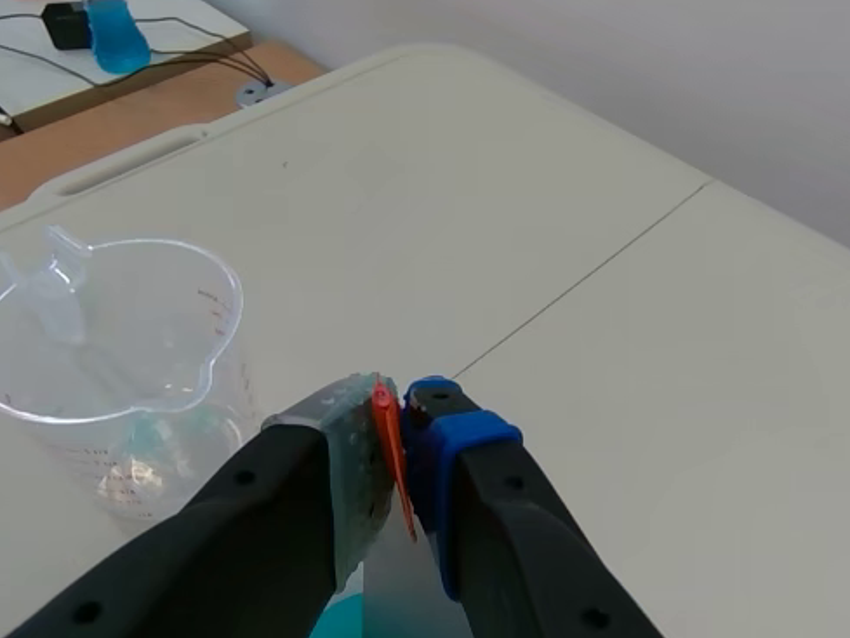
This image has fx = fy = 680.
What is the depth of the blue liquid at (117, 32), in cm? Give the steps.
True size: about 5.7 cm
Opposite edges: (93, 42), (135, 25)
Size in the image = sqrt((135 - 93)^2 + (42 - 25)^2) = 45 px
Depth = focal length * true size / size in the image = 680 * 5.7 / 45 = 86.1 cm
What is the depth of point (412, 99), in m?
0.495
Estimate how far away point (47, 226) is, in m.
0.391
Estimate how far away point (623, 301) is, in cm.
38.2
